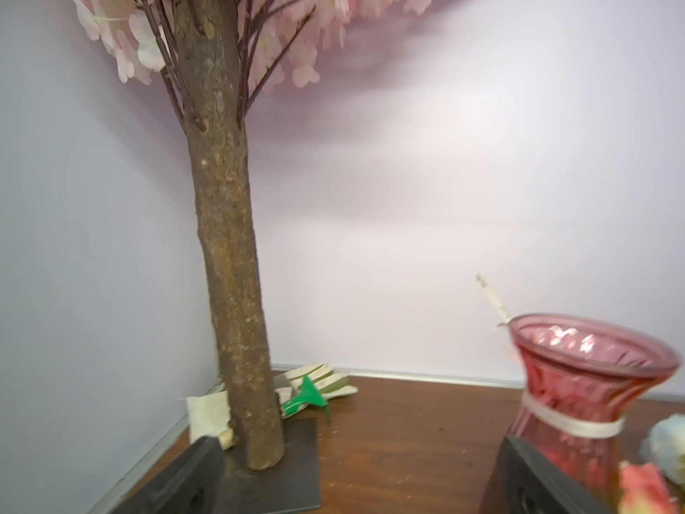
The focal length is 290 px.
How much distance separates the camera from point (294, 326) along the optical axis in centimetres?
60.5

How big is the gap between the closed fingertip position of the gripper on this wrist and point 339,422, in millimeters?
389

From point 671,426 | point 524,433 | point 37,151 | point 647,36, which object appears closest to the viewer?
point 524,433

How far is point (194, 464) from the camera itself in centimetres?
8.3

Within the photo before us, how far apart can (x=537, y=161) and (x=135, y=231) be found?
63.2 centimetres

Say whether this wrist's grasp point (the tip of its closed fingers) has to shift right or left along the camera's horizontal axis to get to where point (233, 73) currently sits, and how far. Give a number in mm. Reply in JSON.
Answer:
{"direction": "left", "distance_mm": 105}

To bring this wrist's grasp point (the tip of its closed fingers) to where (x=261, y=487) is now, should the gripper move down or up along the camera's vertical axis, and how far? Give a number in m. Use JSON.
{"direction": "down", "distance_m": 0.196}

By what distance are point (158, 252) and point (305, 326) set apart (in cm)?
28.8

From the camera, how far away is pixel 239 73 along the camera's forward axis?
293 millimetres

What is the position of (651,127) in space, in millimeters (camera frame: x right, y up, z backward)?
(501, 196, -455)

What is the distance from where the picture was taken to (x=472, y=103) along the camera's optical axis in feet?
1.605

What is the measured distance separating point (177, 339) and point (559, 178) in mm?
696

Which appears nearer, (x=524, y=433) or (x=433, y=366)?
(x=524, y=433)

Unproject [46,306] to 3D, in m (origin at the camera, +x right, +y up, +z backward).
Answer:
(-0.289, -0.046, -0.294)

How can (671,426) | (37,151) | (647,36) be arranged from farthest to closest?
1. (647,36)
2. (671,426)
3. (37,151)

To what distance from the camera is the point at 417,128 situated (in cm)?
50.8

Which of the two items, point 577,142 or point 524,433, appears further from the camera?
point 577,142

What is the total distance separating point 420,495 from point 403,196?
1.380 ft

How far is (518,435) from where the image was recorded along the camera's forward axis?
0.078 metres

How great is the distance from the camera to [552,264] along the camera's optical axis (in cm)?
50.6

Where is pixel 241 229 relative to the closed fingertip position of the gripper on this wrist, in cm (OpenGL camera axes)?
(-10.7, 8.1, -20.9)

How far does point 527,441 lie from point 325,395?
1.470 ft

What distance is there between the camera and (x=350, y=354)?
1.950 feet

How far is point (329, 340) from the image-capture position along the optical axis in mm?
598

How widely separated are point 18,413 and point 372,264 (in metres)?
0.474

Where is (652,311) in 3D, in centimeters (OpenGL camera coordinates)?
(56.5, -9.2, -49.0)

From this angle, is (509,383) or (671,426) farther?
(509,383)
